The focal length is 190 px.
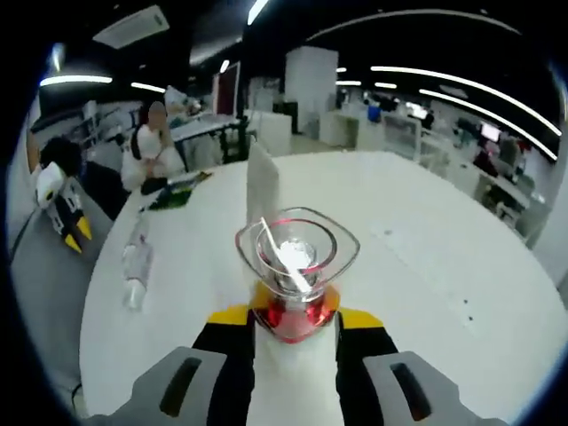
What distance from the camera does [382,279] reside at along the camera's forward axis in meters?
0.245

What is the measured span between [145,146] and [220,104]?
3.071 feet

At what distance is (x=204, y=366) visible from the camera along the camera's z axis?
4.5 centimetres

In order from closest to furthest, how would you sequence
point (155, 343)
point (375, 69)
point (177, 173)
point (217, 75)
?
point (155, 343)
point (217, 75)
point (177, 173)
point (375, 69)

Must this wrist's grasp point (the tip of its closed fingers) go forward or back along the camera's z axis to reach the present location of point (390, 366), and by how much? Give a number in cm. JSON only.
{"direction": "back", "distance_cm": 8.3}

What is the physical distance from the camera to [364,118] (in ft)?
7.905

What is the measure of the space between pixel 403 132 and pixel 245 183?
1590 mm

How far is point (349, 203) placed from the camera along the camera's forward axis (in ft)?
1.338

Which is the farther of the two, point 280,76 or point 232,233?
point 280,76

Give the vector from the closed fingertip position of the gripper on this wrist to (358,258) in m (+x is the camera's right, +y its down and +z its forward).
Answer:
(0.085, 0.001, 0.150)

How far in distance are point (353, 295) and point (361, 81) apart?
488.5 centimetres

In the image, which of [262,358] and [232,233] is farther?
[232,233]

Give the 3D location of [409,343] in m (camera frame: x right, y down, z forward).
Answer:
(0.138, 0.147, 0.162)

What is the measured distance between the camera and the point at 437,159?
4.947ft

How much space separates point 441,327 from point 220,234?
0.381m

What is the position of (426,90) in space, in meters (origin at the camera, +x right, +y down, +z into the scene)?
(2.871, -2.913, 2.592)

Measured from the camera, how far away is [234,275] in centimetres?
24.5

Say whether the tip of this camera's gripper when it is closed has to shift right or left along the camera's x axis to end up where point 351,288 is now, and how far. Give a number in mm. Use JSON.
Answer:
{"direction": "right", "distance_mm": 64}

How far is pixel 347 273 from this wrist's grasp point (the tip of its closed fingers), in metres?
0.142

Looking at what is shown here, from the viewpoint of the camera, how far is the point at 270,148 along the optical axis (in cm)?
194.4

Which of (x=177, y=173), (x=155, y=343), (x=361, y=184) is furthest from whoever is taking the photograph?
(x=177, y=173)

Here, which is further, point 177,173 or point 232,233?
point 177,173

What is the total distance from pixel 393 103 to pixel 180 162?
426.4 cm

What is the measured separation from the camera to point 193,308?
19.6cm

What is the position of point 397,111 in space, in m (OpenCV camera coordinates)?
(2.211, -2.427, 3.147)

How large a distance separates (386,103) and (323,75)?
1.536 meters

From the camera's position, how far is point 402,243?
1.000 feet
